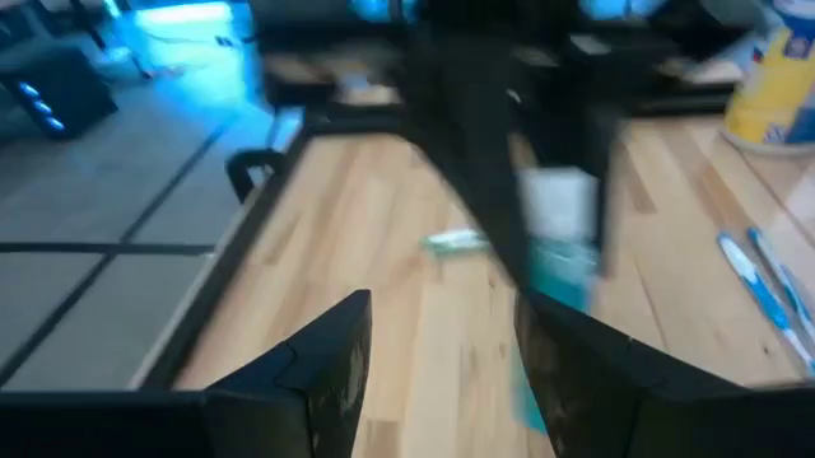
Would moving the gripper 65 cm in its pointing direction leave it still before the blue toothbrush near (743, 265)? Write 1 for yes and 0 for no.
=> 0
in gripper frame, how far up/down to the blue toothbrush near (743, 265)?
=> down: 0.109 m
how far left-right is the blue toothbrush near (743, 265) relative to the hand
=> right: 0.312 m
